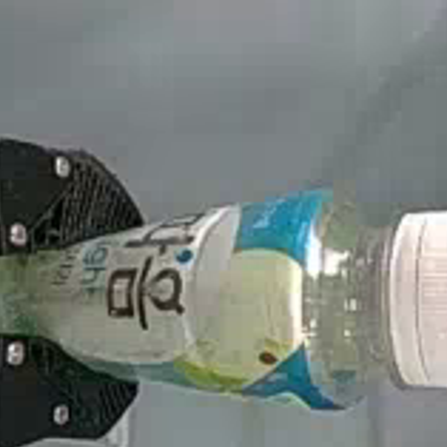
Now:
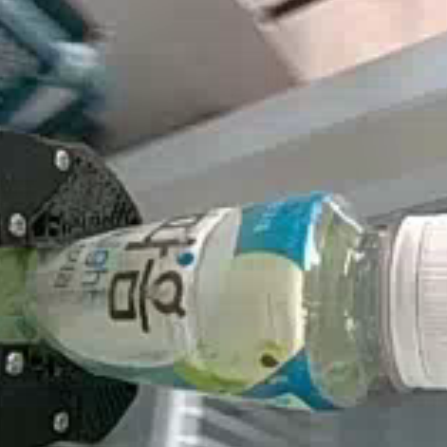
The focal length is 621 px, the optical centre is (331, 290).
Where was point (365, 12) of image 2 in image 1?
out of view
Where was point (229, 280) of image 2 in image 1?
moved
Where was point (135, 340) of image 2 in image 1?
moved
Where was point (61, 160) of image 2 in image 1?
on the gripper
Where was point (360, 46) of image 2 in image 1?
out of view
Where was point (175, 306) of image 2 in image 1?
moved
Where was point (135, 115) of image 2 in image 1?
out of view
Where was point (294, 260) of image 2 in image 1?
moved
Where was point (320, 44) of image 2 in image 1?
out of view
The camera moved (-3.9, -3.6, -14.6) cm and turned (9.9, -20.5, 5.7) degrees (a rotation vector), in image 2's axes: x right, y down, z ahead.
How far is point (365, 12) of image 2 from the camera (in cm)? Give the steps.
Same point in image 1: out of view, so can't triangulate
Estimated depth ≈ 173.8 cm
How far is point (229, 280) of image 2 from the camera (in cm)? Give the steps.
Same point in image 1: it moved, so can't triangulate
Estimated depth ≈ 13.4 cm
